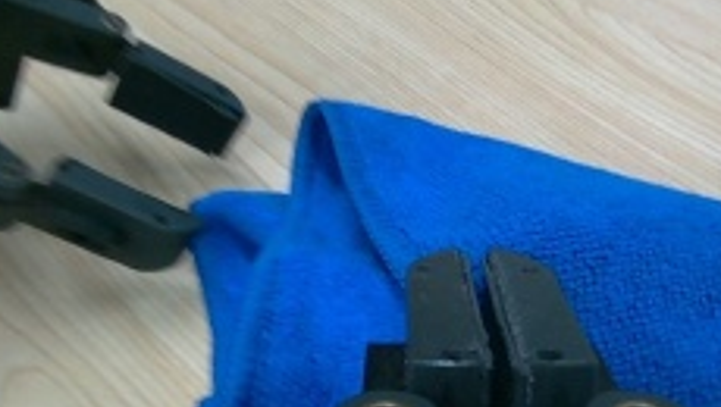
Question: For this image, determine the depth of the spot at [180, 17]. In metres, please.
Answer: 0.320m

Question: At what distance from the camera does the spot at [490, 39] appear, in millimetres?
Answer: 261mm

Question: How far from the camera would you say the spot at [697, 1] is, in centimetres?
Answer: 25.2cm

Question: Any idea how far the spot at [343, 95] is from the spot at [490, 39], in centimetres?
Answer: 6.0cm

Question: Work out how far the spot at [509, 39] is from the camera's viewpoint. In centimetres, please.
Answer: 25.9cm

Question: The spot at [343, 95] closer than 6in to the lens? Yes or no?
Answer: no

